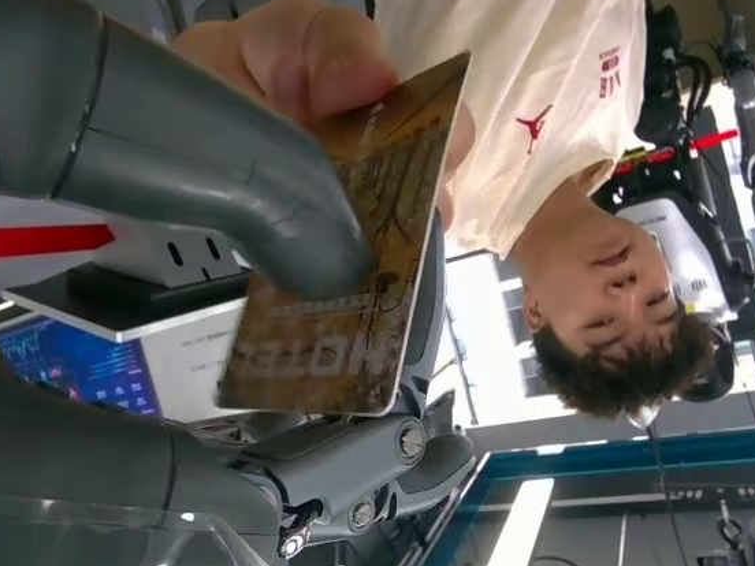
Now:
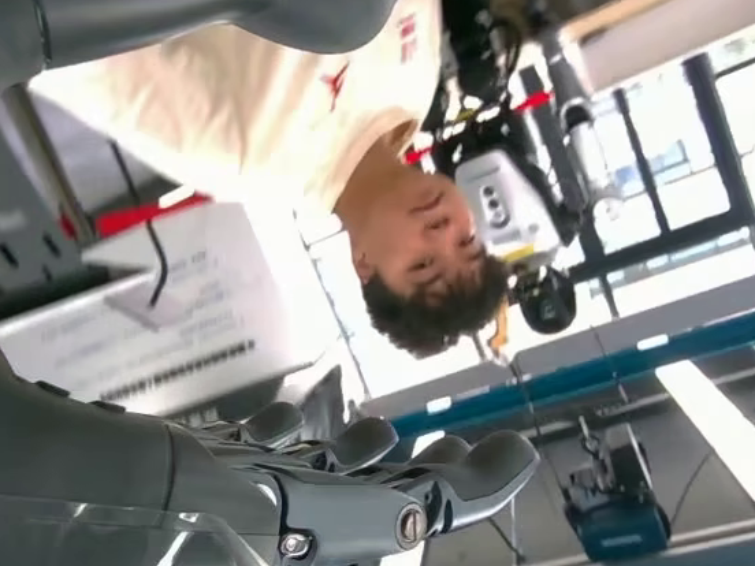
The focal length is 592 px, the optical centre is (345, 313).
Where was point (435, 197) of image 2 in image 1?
[621, 250]
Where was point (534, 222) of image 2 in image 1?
[699, 278]
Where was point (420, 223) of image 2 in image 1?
[601, 278]
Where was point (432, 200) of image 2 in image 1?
[618, 252]
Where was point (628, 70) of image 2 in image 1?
out of view
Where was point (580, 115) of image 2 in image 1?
out of view
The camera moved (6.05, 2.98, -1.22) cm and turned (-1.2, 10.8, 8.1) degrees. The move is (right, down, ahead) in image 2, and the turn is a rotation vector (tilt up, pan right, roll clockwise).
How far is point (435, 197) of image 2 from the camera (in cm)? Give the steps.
Same point in image 1: (621, 250)
Lens distortion: small
With the camera's turn undone = (621, 250) rotated by (1.2, -10.8, -8.1) degrees = (484, 213)
Disparity in x = 484 - 435 = 49 px
Pixels from centre = 484 - 345 = 139 px
Depth = (focal length * move right - pixels from centre * move ahead) / disparity = (592 * 6.05 - 139 * (-1.22)) / 49 = (3581.6 - (-169.58)) / 49 = 3751.18 / 49 = 76.6 cm
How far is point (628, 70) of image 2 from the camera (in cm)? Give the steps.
Same point in image 1: out of view, so can't triangulate
Estimated depth ≈ 254.7 cm
